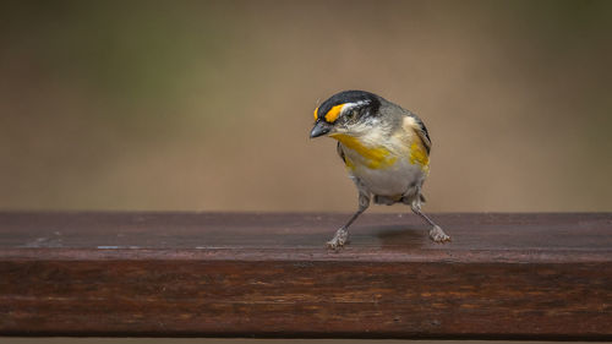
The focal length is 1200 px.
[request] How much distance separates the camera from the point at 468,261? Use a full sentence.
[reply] Looking through the camera, the point at 468,261 is about 42.4 centimeters away.
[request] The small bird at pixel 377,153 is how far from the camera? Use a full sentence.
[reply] The distance from the camera to the small bird at pixel 377,153 comes out to 46.0 centimeters.
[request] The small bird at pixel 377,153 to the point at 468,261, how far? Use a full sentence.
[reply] The distance separating the small bird at pixel 377,153 and the point at 468,261 is roughly 6.1 centimeters.
